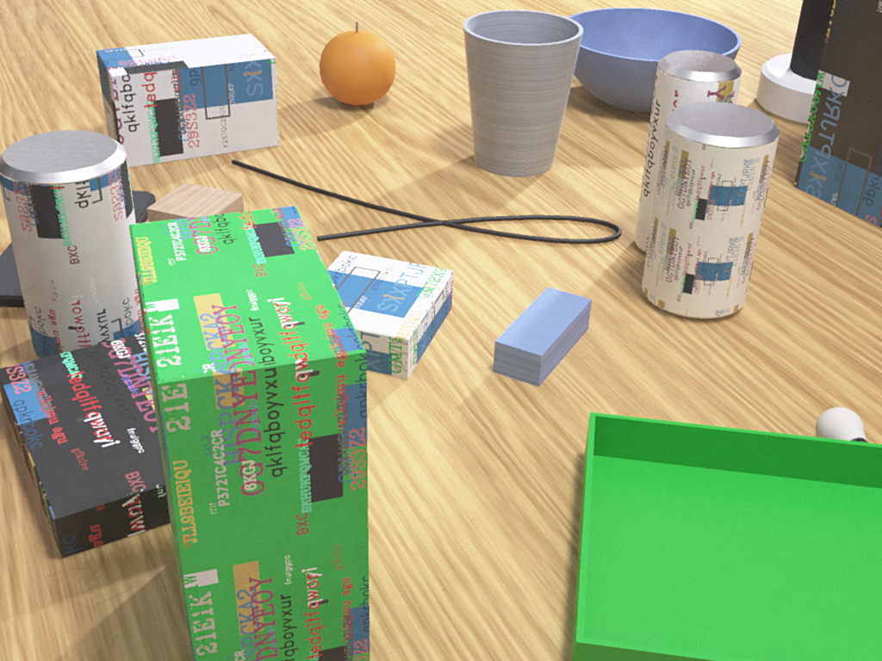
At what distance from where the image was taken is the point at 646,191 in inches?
28.80

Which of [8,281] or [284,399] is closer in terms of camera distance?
[284,399]

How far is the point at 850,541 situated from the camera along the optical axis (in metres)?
0.51

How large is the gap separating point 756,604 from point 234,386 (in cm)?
26.8

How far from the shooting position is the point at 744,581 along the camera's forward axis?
48.5cm

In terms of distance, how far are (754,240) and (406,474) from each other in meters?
0.27

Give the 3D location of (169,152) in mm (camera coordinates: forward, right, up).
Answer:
(862, -216, 141)

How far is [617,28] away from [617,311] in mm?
470

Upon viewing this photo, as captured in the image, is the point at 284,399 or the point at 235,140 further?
the point at 235,140

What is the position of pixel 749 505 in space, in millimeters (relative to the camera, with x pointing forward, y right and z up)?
(528, 150, -85)

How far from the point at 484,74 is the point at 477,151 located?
0.07 meters

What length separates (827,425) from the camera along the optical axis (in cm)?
56.0

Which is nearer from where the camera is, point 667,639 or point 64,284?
point 667,639

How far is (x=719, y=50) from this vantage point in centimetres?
101.3

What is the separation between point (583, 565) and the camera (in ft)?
1.49

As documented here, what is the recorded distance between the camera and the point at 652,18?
105.5 cm

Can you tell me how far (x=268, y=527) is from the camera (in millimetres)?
358

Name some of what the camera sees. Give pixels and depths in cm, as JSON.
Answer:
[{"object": "bowl", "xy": [642, 42], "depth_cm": 106.0}, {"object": "can", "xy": [708, 208], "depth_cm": 63.6}]
